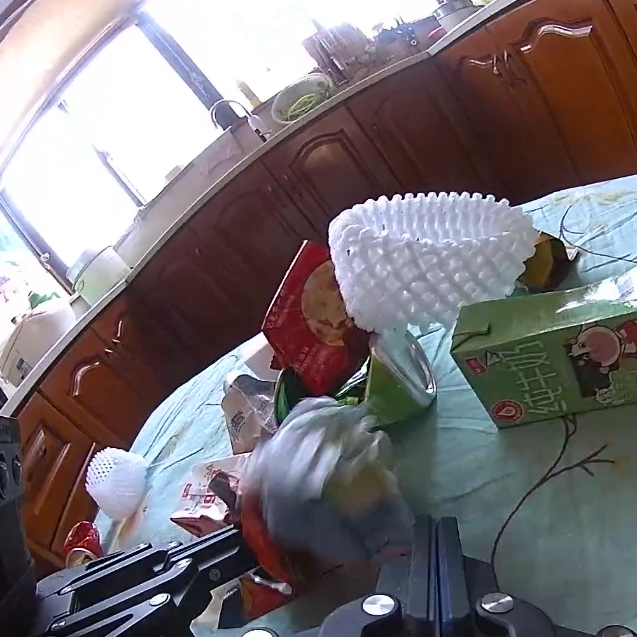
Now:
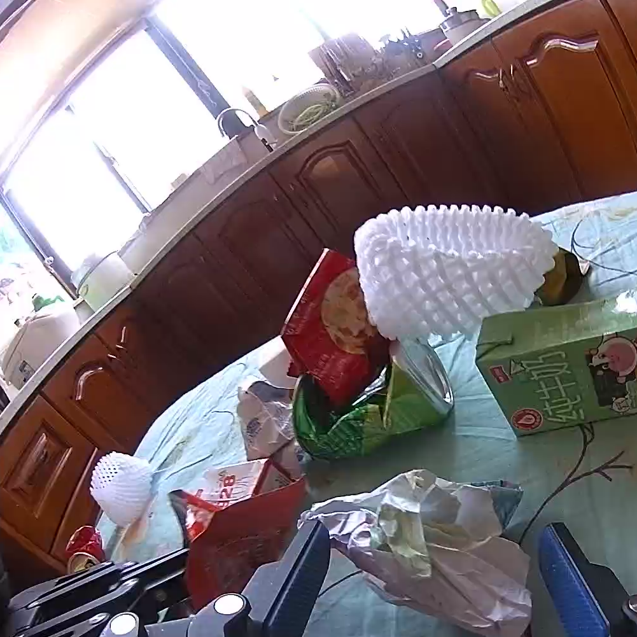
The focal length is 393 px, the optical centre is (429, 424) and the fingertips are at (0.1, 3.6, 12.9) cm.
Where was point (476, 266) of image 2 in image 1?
[452, 254]
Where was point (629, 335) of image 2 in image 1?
[610, 323]
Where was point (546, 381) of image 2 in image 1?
[525, 372]
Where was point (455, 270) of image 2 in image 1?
[430, 258]
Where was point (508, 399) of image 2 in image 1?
[486, 390]
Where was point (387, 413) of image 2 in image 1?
[366, 405]
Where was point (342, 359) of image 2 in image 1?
[323, 351]
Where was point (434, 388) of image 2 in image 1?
[415, 379]
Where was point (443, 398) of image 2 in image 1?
[424, 389]
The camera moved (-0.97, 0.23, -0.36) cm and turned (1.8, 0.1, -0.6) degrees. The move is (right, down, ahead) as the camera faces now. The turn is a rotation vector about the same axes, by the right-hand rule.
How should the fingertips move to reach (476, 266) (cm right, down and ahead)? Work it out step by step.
Match in image 1: (452, 254)
Lens distortion: too large to triangulate
Depth ≈ 14.1 cm
Right of the camera ≈ 1.8 cm
Down from the camera ≈ -6.1 cm
From the fingertips = (right, down, depth) - fingertips = (1.8, -6.1, 14.1) - (0.1, 3.6, 12.9) = (1.7, -9.7, 1.2) cm
Between the fingers? no
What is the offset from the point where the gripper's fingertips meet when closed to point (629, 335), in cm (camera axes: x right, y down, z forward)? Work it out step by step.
Match in image 1: (610, 323)
Lens distortion: too large to triangulate
Depth ≈ 12.0 cm
Right of the camera ≈ 6.9 cm
Down from the camera ≈ -3.1 cm
From the fingertips = (right, down, depth) - fingertips = (6.9, -3.1, 12.0) - (0.1, 3.6, 12.9) = (6.8, -6.7, -0.9) cm
Between the fingers? no
